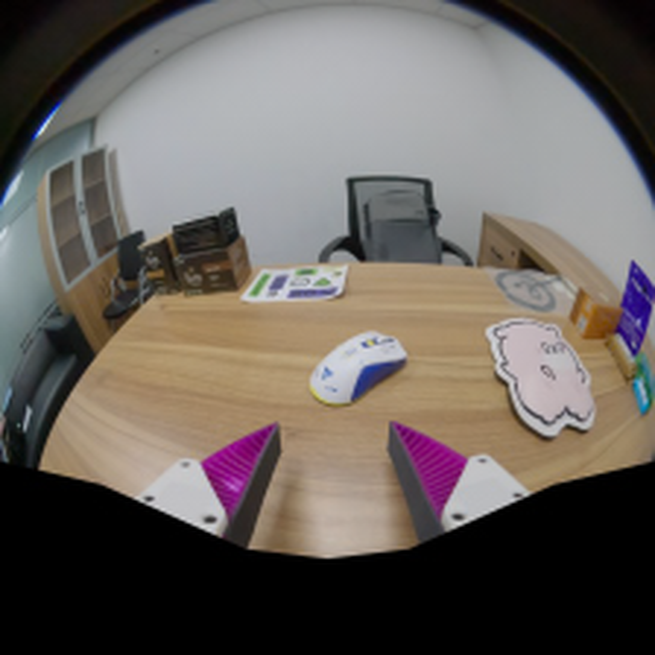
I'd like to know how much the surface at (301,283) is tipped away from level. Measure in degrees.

0°

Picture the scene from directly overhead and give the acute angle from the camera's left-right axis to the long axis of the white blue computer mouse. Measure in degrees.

33°

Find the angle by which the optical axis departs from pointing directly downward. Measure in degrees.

53°

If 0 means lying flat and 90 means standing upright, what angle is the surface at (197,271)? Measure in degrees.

89°

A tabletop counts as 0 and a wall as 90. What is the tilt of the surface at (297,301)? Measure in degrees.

0°

